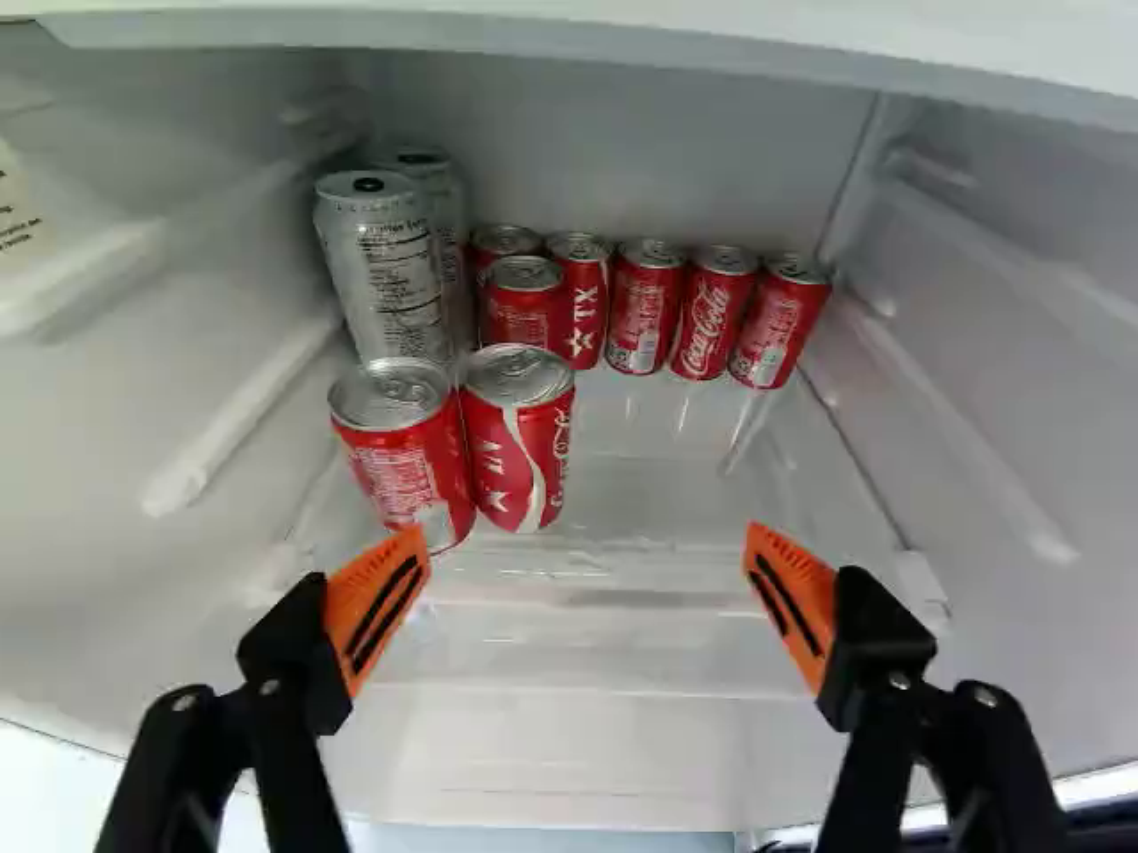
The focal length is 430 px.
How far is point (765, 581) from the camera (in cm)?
16.2
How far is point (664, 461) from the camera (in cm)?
50.2
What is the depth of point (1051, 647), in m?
0.18
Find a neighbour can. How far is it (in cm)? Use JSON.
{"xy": [649, 265], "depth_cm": 32.1}
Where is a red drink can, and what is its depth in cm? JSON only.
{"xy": [397, 418], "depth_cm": 19.3}
